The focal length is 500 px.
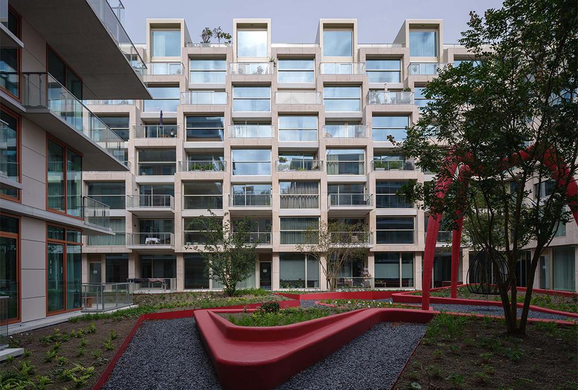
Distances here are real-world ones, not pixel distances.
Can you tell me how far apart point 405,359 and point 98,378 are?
5506 mm

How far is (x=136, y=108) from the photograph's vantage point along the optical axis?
39.4m

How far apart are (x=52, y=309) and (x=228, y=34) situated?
3024 centimetres

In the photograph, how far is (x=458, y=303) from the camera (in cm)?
2030

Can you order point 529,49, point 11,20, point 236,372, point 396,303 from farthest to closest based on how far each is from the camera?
point 396,303 > point 11,20 > point 529,49 > point 236,372

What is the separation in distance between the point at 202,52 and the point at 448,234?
24.3m

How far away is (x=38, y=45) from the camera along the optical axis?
16.7 metres

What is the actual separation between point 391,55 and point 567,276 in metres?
21.9

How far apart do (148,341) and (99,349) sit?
81.9 inches

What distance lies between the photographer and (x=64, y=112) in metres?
16.8

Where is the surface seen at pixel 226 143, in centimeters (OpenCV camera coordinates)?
(-489, -401, 3881)

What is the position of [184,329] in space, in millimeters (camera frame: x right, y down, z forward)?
(-3053, 3903, 14500)

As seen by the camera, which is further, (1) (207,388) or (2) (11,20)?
(2) (11,20)

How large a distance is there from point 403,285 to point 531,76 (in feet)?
95.7

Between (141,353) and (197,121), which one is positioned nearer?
(141,353)

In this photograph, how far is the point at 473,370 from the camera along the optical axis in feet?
27.4

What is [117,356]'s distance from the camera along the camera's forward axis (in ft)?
33.5

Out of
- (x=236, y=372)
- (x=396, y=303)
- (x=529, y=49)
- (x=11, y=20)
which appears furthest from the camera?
(x=396, y=303)

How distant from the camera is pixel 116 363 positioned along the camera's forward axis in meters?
10.0

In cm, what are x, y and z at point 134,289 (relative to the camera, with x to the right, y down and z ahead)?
(-1074, 657, 3475)

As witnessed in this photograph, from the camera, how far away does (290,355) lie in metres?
8.48

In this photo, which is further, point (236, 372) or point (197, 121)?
point (197, 121)

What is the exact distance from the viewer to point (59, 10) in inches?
596
